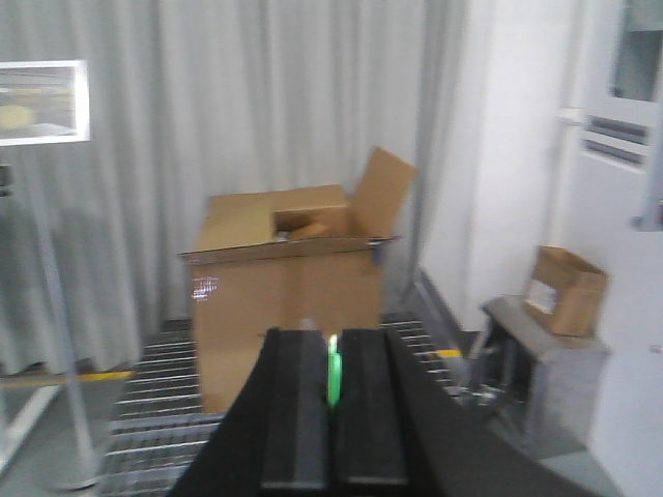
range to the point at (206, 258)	1.17 m
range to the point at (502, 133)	1.70 m
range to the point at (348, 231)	1.68 m
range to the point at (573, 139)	1.57 m
